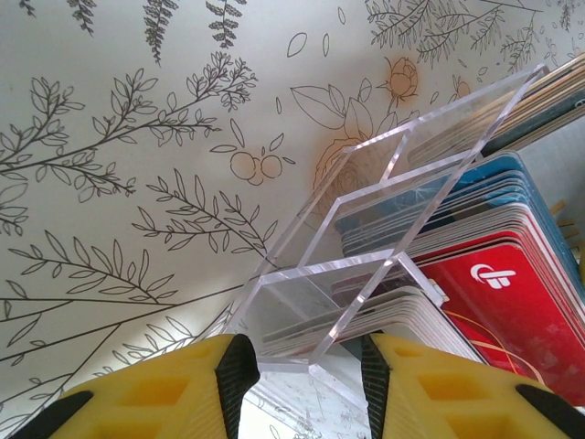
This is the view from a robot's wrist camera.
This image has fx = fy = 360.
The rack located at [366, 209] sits 11.0 centimetres from the camera.
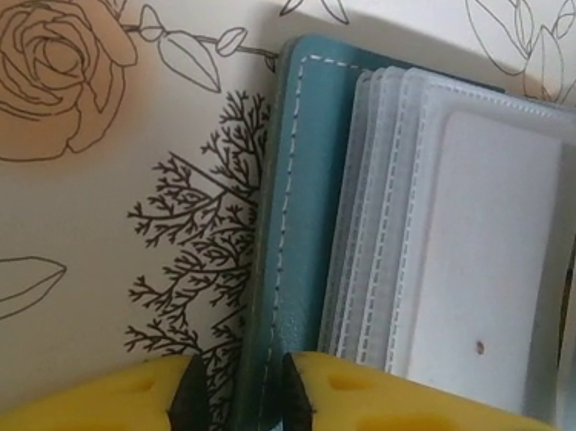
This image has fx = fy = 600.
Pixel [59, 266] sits 8.0 centimetres from the camera.
